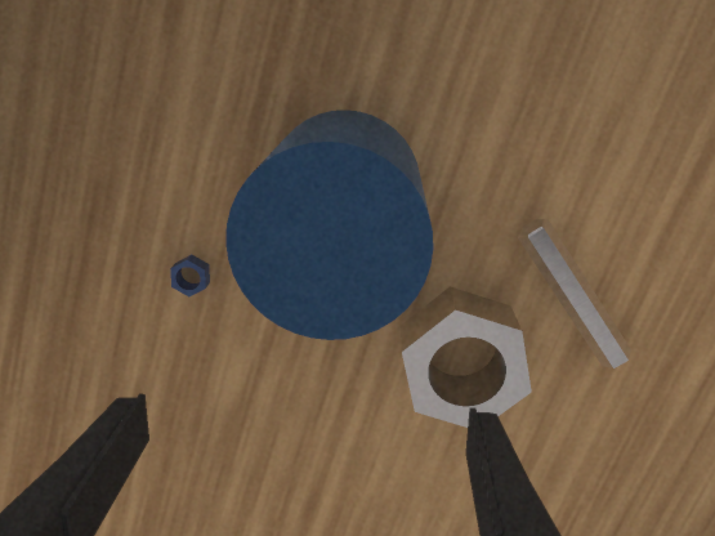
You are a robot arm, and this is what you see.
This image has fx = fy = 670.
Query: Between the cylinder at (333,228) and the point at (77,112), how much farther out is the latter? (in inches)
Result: 1.8 inches.
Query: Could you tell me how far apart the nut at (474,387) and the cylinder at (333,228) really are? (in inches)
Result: 3.3 inches.
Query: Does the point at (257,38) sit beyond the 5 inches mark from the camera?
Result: Yep.
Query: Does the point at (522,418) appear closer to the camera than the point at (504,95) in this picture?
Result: Nope.
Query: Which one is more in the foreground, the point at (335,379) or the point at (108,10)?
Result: The point at (108,10).
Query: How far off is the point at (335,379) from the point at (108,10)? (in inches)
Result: 4.6 inches.
